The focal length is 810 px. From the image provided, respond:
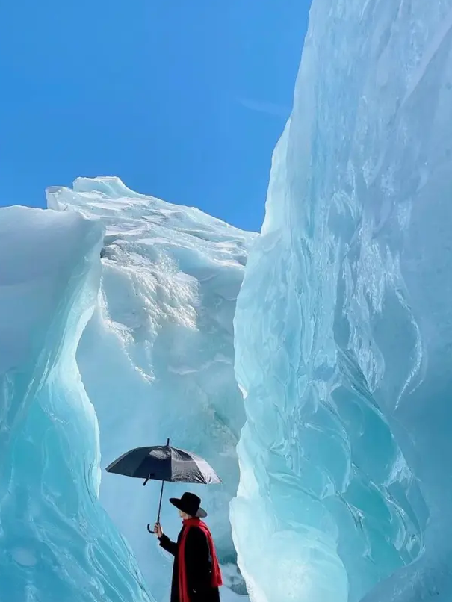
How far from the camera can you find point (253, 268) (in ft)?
18.9

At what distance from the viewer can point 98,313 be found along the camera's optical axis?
34.7ft

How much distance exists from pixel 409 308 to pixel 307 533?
2.66 meters

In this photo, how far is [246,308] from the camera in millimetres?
5864

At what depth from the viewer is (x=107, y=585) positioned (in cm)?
350

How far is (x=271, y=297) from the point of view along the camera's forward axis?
5.38 metres

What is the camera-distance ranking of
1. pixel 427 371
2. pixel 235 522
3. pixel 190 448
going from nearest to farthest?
pixel 427 371, pixel 235 522, pixel 190 448

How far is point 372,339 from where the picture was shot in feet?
10.8

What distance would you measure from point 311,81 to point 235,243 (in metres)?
10.7

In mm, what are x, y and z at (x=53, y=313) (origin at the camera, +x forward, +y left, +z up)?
(3468, 737, -54)

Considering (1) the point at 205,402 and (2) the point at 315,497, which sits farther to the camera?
(1) the point at 205,402

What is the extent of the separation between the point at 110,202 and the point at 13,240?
13221mm

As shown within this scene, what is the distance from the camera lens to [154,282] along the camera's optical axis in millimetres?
11518

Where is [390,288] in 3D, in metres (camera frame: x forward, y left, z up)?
(3.09, -0.62, 0.04)

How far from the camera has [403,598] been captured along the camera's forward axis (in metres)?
2.72

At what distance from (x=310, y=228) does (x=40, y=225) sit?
1.55 metres

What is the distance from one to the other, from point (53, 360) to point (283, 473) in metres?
1.88

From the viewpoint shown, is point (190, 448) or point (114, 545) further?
point (190, 448)

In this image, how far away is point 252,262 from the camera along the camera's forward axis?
18.9ft

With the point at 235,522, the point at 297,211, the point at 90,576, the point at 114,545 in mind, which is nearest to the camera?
the point at 90,576

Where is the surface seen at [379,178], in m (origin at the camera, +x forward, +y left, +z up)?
(3.16, -0.58, 0.47)

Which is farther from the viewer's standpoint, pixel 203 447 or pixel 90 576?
pixel 203 447

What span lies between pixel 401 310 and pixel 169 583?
7.10 m
